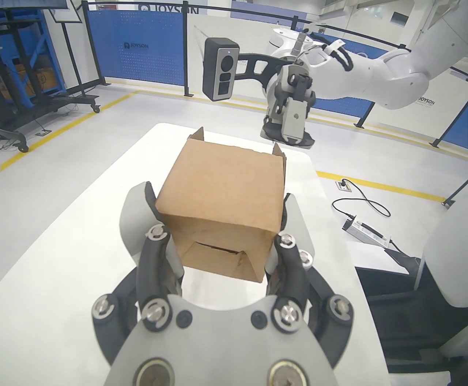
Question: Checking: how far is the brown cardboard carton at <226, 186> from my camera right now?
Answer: about 115 millimeters

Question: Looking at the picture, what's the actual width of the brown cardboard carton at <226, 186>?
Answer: about 76 millimeters

